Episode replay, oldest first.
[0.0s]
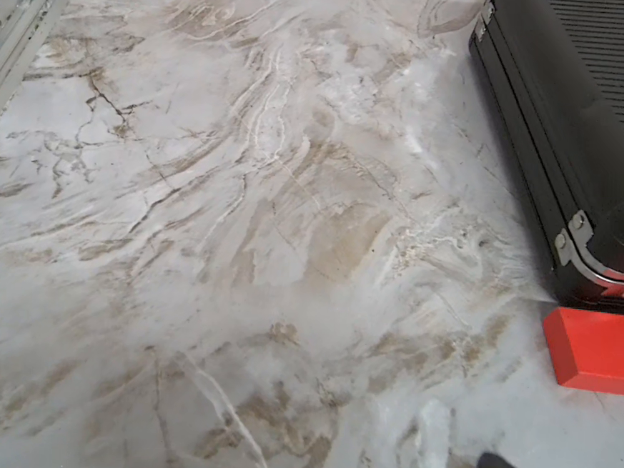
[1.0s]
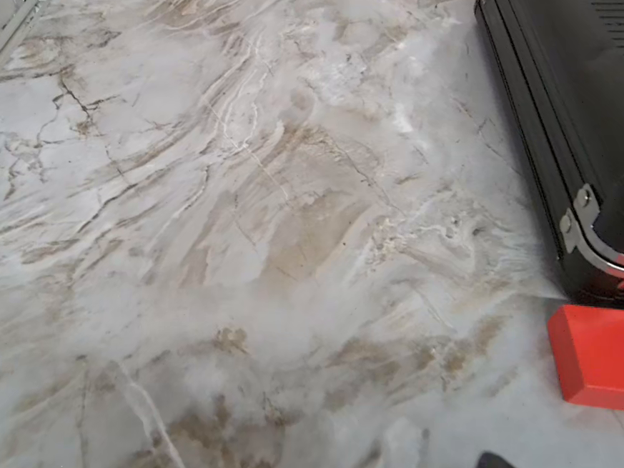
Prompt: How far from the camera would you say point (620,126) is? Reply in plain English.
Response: Measured from the camera, point (620,126) is 18.0 centimetres away.

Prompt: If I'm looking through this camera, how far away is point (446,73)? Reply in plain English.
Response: The picture puts point (446,73) at a depth of 29.5 centimetres.

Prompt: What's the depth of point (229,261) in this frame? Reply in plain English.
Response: Point (229,261) is at a depth of 21.1 centimetres.

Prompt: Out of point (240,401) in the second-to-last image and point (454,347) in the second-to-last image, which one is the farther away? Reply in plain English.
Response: Between point (454,347) in the second-to-last image and point (240,401) in the second-to-last image, the one that lies farther from the camera is point (454,347) in the second-to-last image.

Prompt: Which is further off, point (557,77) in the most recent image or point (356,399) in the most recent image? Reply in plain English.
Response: Depth comparison of point (557,77) in the most recent image and point (356,399) in the most recent image: the farther is point (557,77) in the most recent image.

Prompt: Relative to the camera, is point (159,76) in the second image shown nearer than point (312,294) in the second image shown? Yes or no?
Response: No

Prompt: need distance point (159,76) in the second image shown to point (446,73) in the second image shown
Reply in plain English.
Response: The direct distance between point (159,76) in the second image shown and point (446,73) in the second image shown works out to 17.3 centimetres.

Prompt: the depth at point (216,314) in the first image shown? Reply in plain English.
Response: The camera sees point (216,314) in the first image shown at a depth of 22.1 centimetres.

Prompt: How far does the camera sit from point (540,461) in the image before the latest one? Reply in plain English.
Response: Point (540,461) in the image before the latest one appears at a camera distance of 21.1 centimetres.

